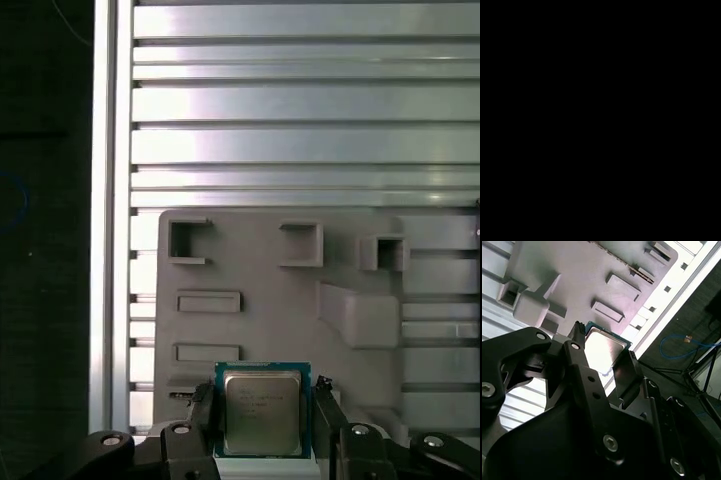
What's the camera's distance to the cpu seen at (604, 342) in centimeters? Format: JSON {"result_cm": 15.0}
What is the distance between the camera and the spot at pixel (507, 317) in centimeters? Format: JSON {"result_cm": 34.0}
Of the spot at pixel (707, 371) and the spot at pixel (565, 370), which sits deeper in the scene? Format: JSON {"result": "spot at pixel (707, 371)"}
